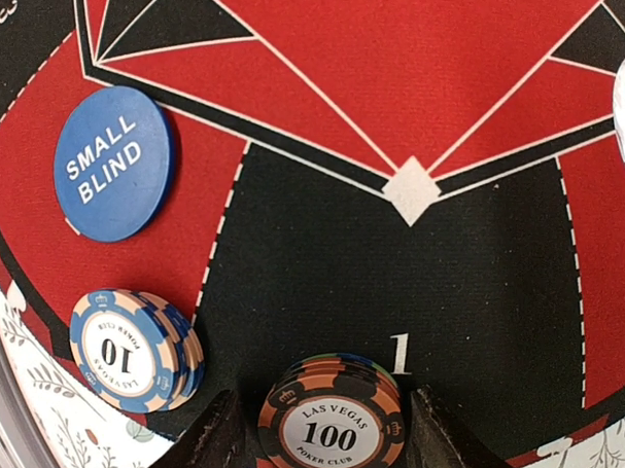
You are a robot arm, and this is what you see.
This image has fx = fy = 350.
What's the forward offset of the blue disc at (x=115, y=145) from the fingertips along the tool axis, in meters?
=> The blue disc at (x=115, y=145): 0.031 meters.
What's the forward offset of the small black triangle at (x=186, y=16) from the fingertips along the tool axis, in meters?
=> The small black triangle at (x=186, y=16): 0.047 meters.
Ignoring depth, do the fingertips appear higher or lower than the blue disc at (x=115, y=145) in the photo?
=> The fingertips are lower in the photo.
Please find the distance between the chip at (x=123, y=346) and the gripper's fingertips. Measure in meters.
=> I estimate 0.061 meters.
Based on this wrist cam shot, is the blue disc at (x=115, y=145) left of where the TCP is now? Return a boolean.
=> true
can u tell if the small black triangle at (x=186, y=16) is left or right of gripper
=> That's left.
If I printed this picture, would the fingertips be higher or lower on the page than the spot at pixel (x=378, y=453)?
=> In the picture, the fingertips appear higher than the spot at pixel (x=378, y=453).
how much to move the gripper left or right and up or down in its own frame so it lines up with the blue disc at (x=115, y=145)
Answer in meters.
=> In the gripper's frame, pointing the fingers straight at the blue disc at (x=115, y=145) calls for a shift of 0.062 meters to the left and 0.070 meters up.
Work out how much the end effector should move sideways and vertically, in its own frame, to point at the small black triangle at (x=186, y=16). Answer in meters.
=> You'd move 0.042 meters to the left and 0.107 meters up.
